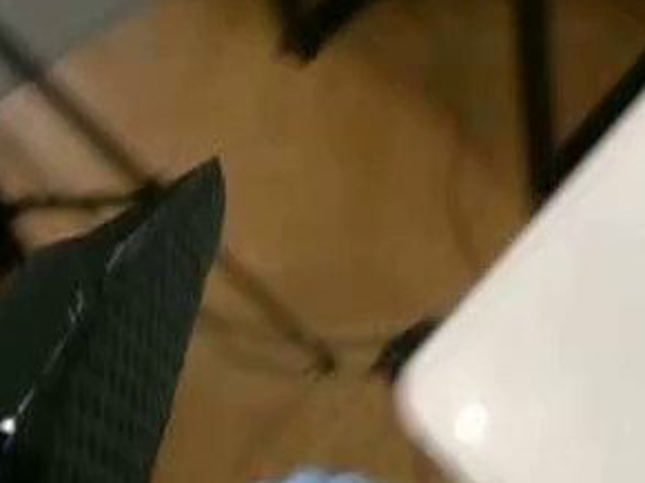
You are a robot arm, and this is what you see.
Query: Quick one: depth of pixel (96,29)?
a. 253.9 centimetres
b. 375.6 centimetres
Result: a
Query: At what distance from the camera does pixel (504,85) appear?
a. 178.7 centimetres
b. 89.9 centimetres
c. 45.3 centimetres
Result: a
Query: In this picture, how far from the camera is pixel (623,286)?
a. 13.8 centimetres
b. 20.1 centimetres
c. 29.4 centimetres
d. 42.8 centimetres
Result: d
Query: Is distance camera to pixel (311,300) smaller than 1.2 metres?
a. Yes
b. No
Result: b
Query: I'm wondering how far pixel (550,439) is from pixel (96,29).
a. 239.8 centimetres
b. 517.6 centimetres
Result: a
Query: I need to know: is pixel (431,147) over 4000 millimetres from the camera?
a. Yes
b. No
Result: b
